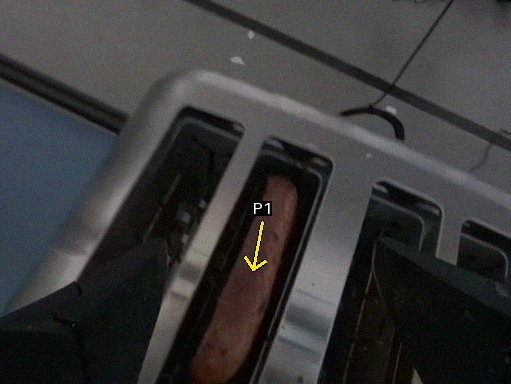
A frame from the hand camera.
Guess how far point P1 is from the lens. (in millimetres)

146 millimeters

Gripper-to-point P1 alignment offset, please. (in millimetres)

Left: 3 millimeters, down: 27 millimeters

